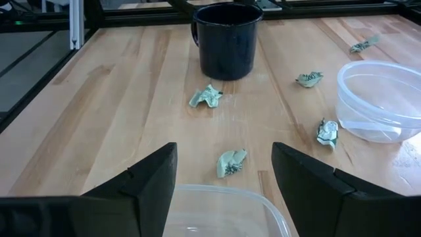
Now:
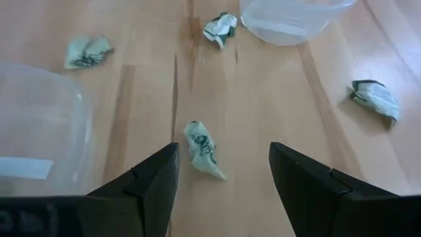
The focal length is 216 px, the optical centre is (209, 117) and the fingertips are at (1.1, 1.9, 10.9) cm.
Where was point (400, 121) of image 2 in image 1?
out of view
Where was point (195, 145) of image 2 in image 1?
out of view
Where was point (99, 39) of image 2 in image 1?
[240, 151]
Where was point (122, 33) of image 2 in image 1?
[247, 143]
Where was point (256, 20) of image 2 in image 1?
[354, 123]
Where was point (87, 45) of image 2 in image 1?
[232, 157]
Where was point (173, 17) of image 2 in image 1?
[281, 126]
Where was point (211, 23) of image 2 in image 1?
[320, 130]
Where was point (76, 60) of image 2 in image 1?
[225, 170]
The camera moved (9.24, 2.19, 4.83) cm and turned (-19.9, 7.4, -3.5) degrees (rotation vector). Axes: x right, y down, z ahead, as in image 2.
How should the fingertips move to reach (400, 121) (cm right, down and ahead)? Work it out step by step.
In image 1: out of view, so can't triangulate
Depth by eye ~ 18.9 cm
Right of the camera ~ 16.9 cm
Down from the camera ~ 0.4 cm
From the fingertips = (right, down, depth) - fingertips = (16.9, 0.4, 18.9) - (1.1, 1.9, 10.9) = (15.8, -1.5, 8.0) cm
If I closed now, would that point be between the fingertips? no
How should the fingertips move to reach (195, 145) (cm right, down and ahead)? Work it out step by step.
In image 1: out of view, so can't triangulate
Depth by eye ~ 15.2 cm
Right of the camera = (x - centre x) * depth / focal length = (195 - 209) * 15.2 / 216 = -1.0 cm
Down from the camera = (y - centre y) * depth / focal length = (145 - 117) * 15.2 / 216 = 2.0 cm
From the fingertips = (right, down, depth) - fingertips = (-1.0, 2.0, 15.2) - (1.1, 1.9, 10.9) = (-2.1, 0.1, 4.3) cm
If I closed now, would that point be between the fingertips? no
